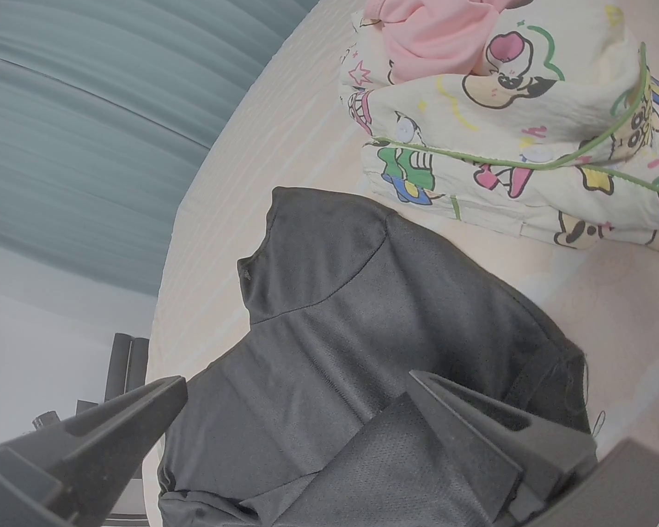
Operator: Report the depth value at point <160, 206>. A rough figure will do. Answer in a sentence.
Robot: Point <160, 206> has a depth from the camera of 142 centimeters.
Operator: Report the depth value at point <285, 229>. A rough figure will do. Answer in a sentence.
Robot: Point <285, 229> has a depth from the camera of 26 centimeters.
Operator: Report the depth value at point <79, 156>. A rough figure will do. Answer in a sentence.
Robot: Point <79, 156> has a depth from the camera of 91 centimeters.
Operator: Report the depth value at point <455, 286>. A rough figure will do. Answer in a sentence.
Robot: Point <455, 286> has a depth from the camera of 13 centimeters.
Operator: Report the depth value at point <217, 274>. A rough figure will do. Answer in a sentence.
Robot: Point <217, 274> has a depth from the camera of 38 centimeters.
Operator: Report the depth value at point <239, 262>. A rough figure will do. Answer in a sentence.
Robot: Point <239, 262> has a depth from the camera of 28 centimeters.
